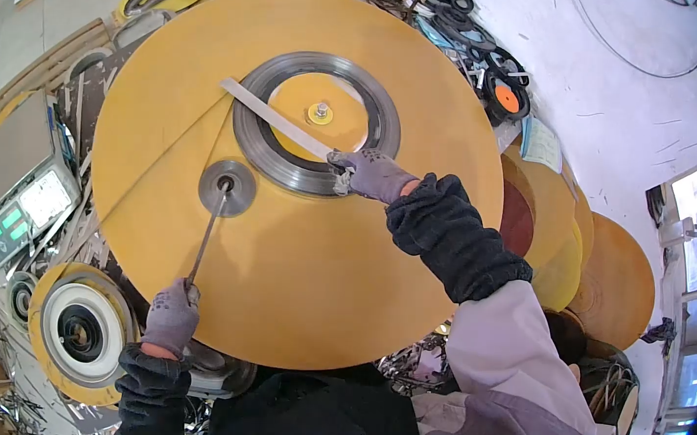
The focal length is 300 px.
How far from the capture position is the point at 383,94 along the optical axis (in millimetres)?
629

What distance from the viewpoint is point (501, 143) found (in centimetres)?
83.5

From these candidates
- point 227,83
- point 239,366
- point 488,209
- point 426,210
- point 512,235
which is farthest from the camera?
point 512,235

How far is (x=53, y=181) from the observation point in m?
0.40

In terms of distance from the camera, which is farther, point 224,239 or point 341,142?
point 341,142

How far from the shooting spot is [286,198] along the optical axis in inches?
21.58

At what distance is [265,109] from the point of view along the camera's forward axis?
0.54 meters

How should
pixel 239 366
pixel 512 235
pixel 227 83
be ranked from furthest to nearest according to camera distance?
pixel 512 235, pixel 227 83, pixel 239 366

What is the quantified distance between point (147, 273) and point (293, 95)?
462mm

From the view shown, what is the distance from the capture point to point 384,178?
42.2 cm

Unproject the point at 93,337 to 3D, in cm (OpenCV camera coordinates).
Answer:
(-45.2, 23.9, 37.4)

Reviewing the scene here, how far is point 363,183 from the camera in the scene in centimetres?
44.4

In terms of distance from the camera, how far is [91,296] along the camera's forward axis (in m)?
0.40

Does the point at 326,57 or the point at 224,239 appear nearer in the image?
the point at 224,239

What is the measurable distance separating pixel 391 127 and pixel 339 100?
0.12 meters

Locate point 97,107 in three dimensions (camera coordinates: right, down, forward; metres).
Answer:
(-0.613, -0.275, 0.519)

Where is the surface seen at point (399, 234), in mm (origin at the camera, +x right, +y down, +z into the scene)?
(68, 22, 399)

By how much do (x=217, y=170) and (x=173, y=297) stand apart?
24.0cm

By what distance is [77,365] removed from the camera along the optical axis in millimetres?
345

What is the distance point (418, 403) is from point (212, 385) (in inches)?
14.75

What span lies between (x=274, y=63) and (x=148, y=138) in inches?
12.17

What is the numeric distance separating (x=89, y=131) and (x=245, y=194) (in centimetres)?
46.0

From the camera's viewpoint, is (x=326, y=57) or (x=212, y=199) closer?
(x=212, y=199)
